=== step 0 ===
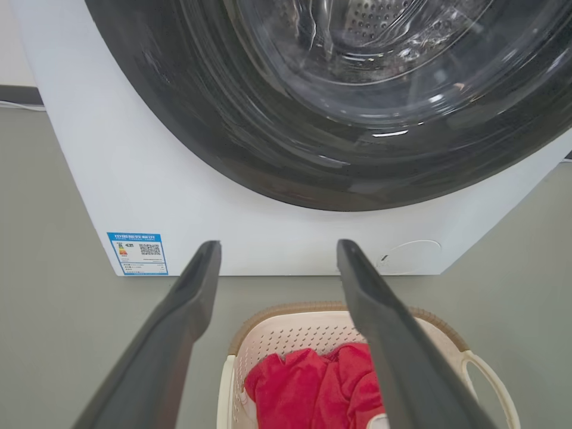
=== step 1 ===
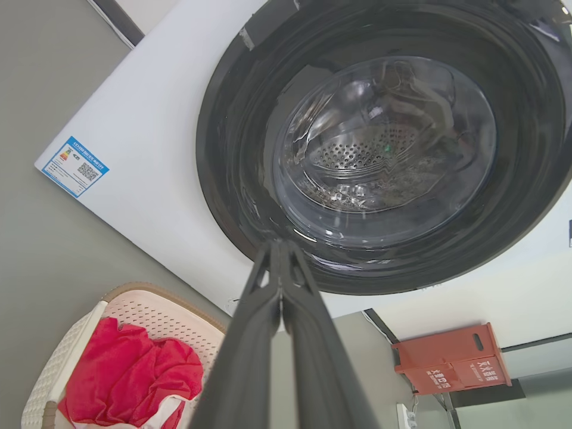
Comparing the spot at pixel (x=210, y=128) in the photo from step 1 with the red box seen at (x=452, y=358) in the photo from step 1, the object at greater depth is the red box seen at (x=452, y=358) in the photo from step 1.
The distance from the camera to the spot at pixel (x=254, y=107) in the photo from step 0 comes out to 25 centimetres.
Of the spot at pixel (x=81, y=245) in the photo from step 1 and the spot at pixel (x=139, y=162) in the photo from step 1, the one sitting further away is the spot at pixel (x=81, y=245) in the photo from step 1.
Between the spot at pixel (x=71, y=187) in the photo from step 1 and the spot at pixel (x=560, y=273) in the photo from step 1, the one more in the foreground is the spot at pixel (x=71, y=187) in the photo from step 1.
